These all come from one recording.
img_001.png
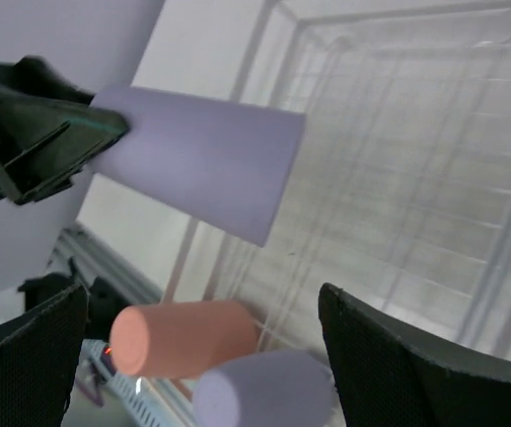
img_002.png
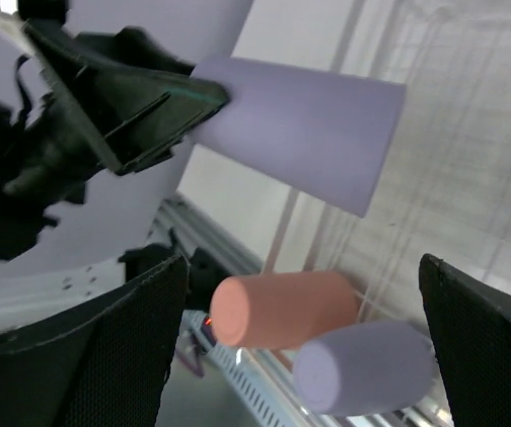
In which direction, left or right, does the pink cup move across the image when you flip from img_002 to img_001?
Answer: left
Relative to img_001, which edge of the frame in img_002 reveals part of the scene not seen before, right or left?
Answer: left
